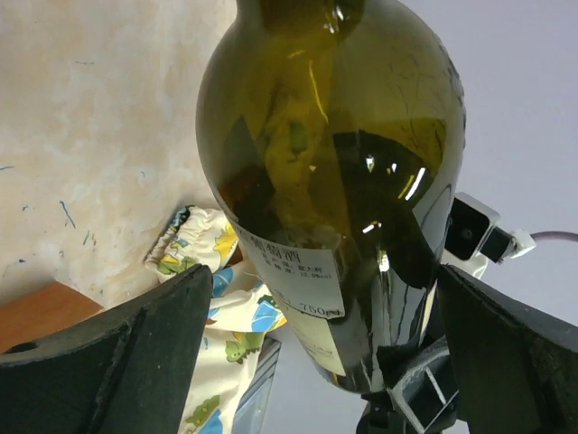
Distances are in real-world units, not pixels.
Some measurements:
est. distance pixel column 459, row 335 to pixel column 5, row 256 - 0.263 m
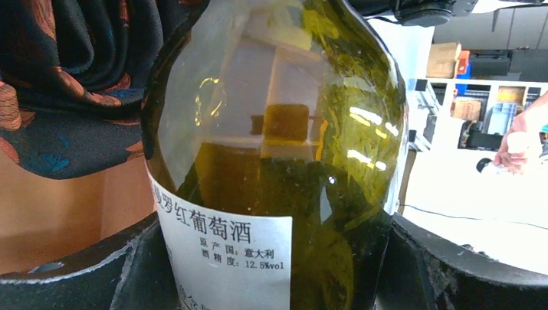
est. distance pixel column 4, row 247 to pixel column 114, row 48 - 0.108 m
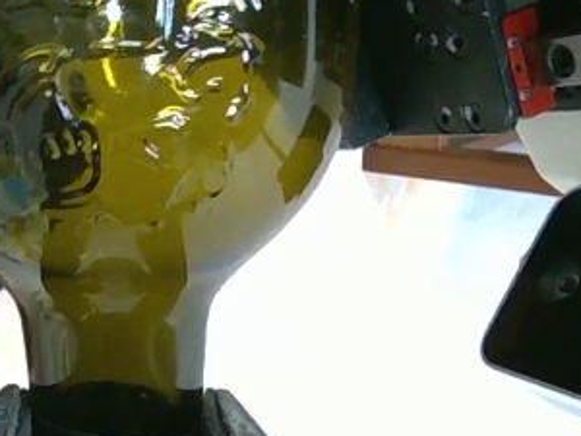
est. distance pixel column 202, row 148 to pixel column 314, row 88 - 0.019 m
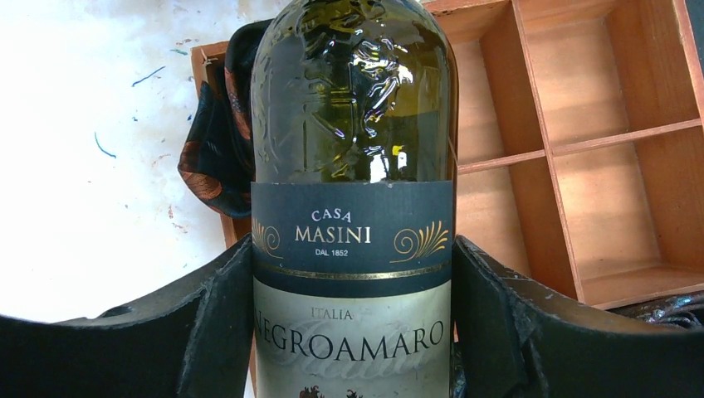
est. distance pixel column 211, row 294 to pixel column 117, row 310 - 0.020 m
